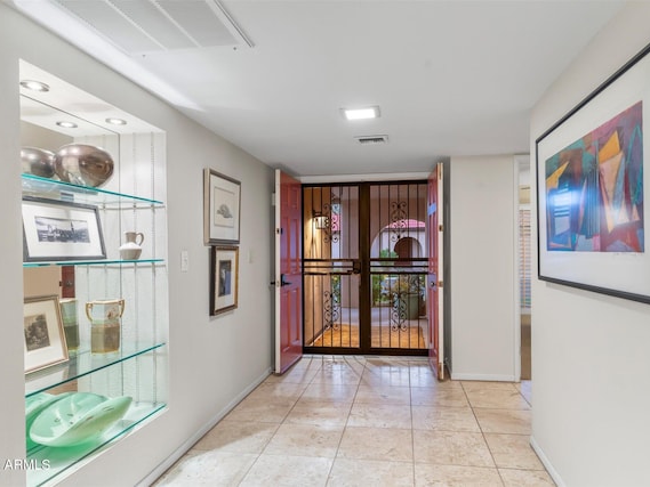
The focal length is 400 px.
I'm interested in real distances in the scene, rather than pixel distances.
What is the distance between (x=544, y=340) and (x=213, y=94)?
7.93 ft

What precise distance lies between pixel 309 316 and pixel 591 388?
3.84 metres

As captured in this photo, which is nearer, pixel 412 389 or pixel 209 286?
pixel 209 286

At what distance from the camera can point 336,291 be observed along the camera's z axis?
5.38 meters

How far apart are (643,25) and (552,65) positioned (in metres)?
0.61

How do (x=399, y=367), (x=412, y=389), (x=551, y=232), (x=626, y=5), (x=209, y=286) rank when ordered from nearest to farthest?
(x=626, y=5), (x=551, y=232), (x=209, y=286), (x=412, y=389), (x=399, y=367)

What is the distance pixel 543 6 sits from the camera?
148cm

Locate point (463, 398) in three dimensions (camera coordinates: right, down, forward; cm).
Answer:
(122, 137, 354)

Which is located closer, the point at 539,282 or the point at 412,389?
the point at 539,282

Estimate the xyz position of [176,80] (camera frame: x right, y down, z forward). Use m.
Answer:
(-0.78, -0.86, 2.14)

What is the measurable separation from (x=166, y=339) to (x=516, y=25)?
2426 millimetres

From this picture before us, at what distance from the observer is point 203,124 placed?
2914 millimetres

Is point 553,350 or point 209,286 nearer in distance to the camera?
point 553,350

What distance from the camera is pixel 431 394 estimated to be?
3664 millimetres

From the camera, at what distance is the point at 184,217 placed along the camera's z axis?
8.81 ft

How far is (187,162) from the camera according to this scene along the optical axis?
108 inches

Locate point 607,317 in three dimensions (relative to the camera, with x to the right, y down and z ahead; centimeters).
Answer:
(115, 30, 162)

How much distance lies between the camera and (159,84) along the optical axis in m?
2.20

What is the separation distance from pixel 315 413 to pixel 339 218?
262cm

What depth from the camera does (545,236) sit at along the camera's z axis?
2.24 m

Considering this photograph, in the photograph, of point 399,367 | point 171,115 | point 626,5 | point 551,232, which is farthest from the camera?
point 399,367

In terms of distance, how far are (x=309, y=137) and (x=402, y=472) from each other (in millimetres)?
2448

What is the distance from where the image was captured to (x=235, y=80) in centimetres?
214
